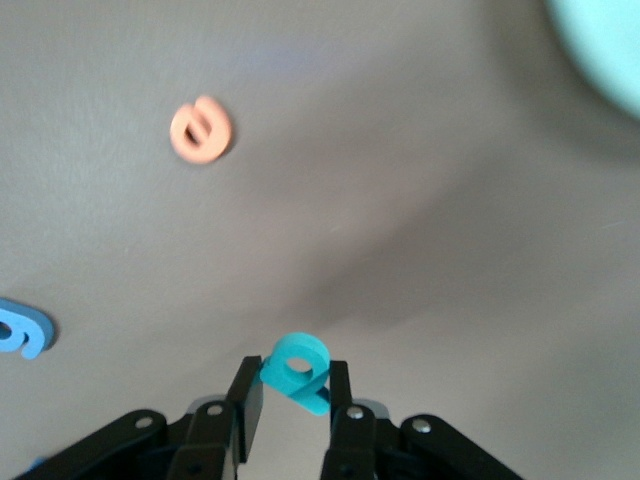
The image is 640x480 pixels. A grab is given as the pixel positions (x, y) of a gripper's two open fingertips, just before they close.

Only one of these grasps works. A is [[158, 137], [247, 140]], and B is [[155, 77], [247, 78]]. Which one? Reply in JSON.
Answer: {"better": "A", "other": "misses"}

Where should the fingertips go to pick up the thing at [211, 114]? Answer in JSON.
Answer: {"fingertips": [[150, 142], [256, 125]]}

